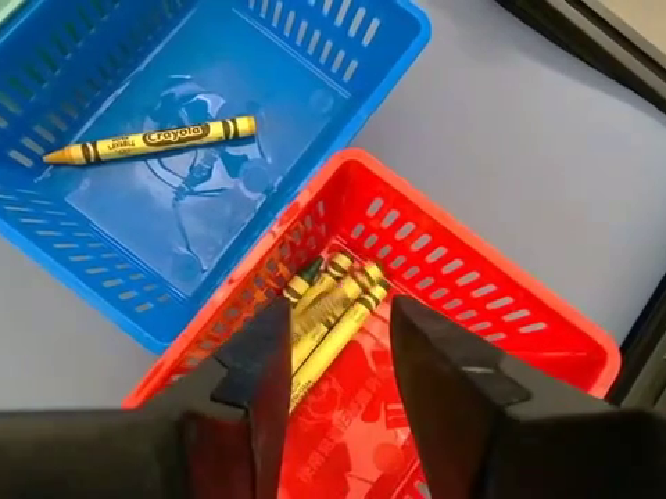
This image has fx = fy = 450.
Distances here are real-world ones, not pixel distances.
distance from pixel (410, 137) to pixel (400, 86) is roughly 3 centimetres
Pixel (240, 257) is at a depth of 19 centimetres.
The image puts pixel (77, 273) at a depth of 13 centimetres.
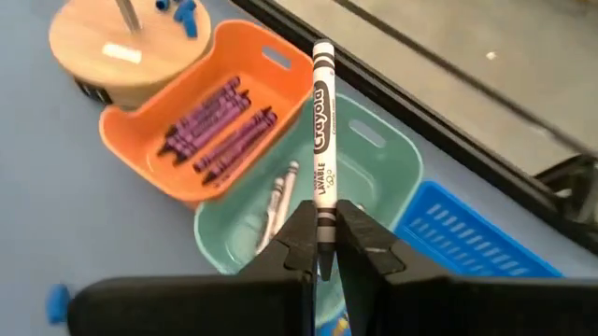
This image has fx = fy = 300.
distance from pixel (512, 180) to pixel (365, 22) is roughly 159 centimetres
Pixel (331, 95) is at a depth of 11 centimetres.
The image puts pixel (365, 22) at a depth of 165 centimetres.
